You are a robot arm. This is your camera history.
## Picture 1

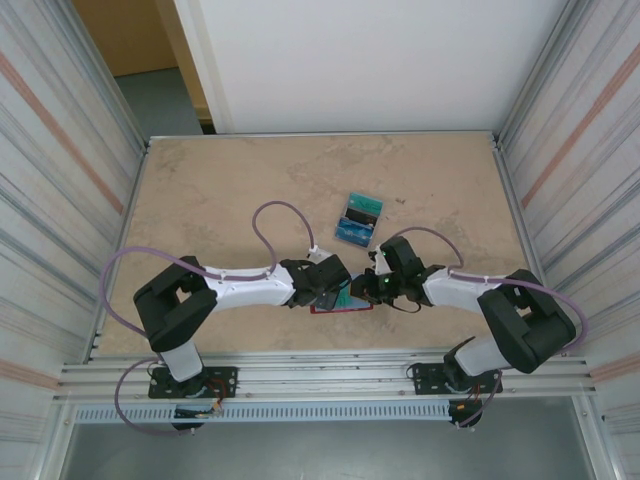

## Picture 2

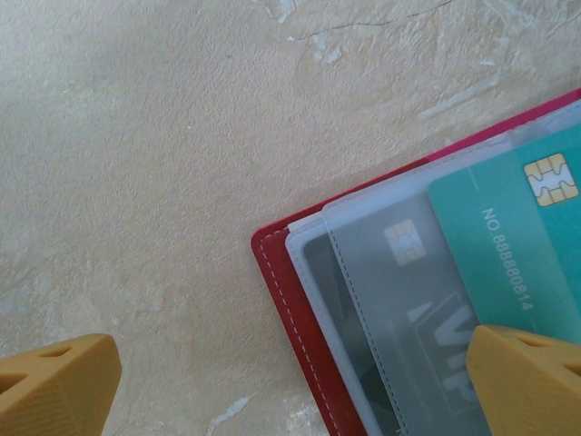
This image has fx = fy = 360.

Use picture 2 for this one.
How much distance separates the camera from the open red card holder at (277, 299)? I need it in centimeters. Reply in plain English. The open red card holder at (277, 299) lies at roughly 11.0 cm from the camera.
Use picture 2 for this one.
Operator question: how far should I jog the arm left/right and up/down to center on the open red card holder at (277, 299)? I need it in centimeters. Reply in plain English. For the TCP to aim directly at the open red card holder at (277, 299), the required in-plane correction is 0.4 cm to the left and 0.0 cm up.
